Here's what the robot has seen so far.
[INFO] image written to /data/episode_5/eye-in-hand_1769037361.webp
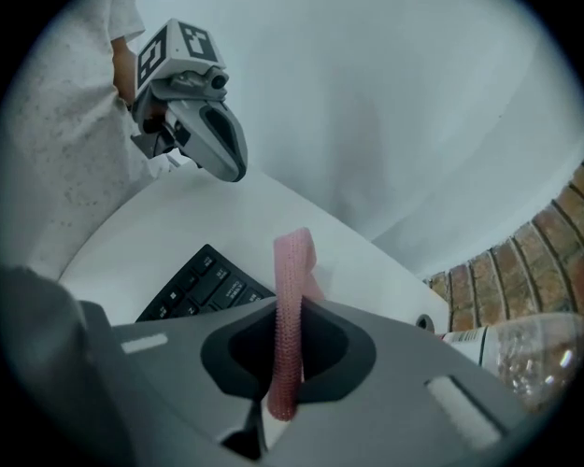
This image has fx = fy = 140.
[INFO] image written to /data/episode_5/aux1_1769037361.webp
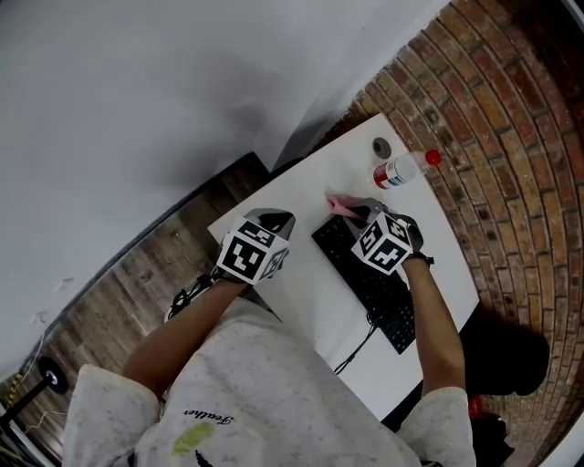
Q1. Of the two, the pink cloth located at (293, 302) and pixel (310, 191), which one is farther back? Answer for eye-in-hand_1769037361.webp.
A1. Pixel (310, 191) is further away.

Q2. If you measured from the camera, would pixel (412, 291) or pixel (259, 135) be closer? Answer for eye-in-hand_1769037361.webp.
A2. Pixel (412, 291) is the nearer one.

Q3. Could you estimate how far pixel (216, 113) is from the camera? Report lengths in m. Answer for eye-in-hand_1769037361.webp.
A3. 0.124 m or so.

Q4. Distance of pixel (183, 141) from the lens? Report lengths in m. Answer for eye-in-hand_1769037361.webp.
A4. 0.100 m, roughly.

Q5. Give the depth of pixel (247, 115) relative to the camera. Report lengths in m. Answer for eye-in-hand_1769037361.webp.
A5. 0.309 m, roughly.

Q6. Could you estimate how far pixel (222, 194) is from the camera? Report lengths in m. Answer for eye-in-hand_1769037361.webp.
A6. The camera is 0.199 m from pixel (222, 194).

